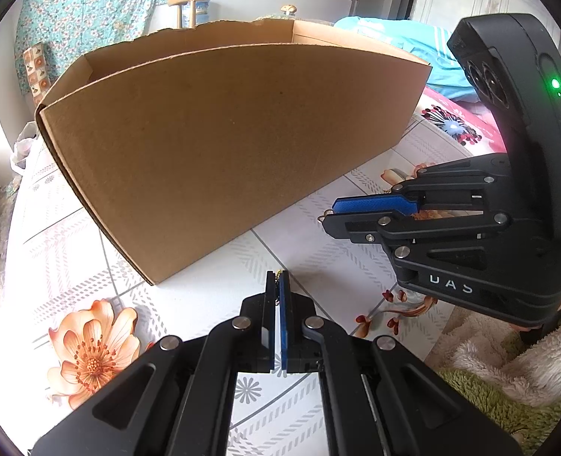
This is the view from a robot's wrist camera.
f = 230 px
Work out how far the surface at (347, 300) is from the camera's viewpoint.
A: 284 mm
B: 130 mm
B

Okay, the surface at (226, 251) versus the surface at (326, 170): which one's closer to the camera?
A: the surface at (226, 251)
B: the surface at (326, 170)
A

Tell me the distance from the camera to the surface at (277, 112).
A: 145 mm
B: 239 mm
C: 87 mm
C

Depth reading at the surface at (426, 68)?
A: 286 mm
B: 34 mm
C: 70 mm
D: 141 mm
D

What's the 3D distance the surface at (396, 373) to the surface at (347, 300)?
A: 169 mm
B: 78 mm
B

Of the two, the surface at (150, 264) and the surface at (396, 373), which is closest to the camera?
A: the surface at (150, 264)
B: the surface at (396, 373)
B

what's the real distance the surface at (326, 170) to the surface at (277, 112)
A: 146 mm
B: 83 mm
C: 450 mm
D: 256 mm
B

